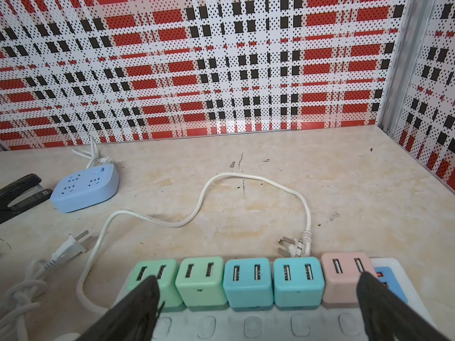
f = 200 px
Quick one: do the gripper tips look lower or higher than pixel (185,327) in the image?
In the image, the gripper tips appear higher than pixel (185,327).

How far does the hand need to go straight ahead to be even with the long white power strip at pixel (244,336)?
I'd say 37mm.

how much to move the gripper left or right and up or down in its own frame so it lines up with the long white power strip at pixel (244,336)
Shift 8mm left and 116mm down.

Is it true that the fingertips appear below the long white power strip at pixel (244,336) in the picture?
No.

